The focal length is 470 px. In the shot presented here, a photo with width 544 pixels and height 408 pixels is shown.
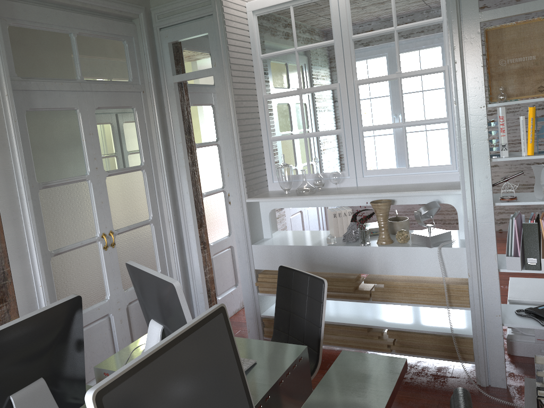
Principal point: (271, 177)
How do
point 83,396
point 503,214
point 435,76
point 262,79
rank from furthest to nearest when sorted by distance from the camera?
point 503,214 > point 262,79 > point 435,76 > point 83,396

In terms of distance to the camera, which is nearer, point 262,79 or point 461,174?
point 461,174

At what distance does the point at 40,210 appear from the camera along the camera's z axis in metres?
2.75

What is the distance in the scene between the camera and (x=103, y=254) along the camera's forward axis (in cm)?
314

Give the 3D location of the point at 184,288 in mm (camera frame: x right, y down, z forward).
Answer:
(-697, 880, 3730)

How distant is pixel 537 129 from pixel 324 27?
382cm

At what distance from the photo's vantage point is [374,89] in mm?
3261

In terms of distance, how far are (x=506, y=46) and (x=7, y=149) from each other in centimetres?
282

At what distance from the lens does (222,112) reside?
344 cm

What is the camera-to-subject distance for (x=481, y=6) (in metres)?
5.89

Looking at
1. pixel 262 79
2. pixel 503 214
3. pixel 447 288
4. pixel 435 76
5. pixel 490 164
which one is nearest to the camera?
pixel 490 164

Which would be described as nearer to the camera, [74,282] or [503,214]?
[74,282]

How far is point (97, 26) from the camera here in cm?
319

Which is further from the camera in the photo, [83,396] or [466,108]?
[466,108]

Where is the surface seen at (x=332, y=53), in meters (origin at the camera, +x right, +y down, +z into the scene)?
(0.43, -0.88, 3.36)

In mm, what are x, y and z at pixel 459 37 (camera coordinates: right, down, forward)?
(1049, -784, 2628)

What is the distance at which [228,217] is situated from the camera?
176 inches

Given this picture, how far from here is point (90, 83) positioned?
313 cm

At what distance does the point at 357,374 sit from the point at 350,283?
4.62 feet

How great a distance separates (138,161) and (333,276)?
165 centimetres

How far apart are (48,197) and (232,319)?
7.10 feet

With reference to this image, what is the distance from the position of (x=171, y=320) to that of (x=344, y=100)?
7.06ft

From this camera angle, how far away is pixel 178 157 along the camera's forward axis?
3.70 metres
